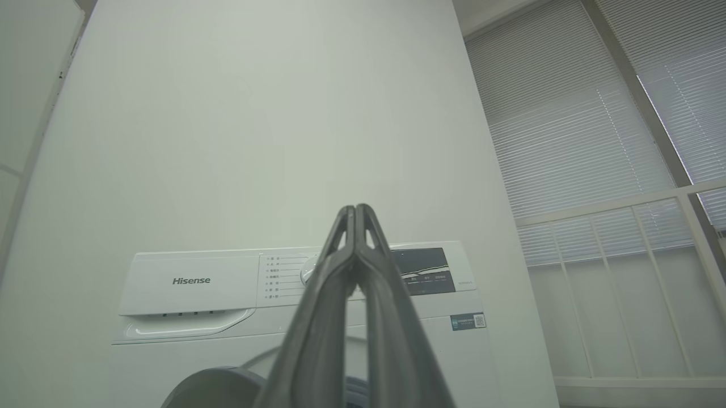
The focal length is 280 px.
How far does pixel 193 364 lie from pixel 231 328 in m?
0.066

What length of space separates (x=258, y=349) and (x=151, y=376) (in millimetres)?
146

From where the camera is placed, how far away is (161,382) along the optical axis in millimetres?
372

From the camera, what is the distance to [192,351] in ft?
1.303

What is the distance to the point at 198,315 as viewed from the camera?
1.374ft

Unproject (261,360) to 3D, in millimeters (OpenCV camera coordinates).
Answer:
(-151, 251, 415)

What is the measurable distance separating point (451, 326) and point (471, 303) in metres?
0.062

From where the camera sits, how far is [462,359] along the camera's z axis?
0.474m

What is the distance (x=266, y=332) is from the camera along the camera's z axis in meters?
0.430

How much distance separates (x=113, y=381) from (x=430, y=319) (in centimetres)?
48.1

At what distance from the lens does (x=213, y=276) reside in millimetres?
449

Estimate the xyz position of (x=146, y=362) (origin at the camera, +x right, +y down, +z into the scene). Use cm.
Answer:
(-30.5, 23.9, 37.8)

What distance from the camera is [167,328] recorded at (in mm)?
401

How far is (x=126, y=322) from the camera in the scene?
0.392m

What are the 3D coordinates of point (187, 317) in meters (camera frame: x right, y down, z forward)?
(-0.264, 0.186, 0.414)

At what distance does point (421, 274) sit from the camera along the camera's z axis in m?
0.527

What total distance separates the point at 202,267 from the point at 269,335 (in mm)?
156

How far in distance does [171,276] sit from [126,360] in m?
0.124
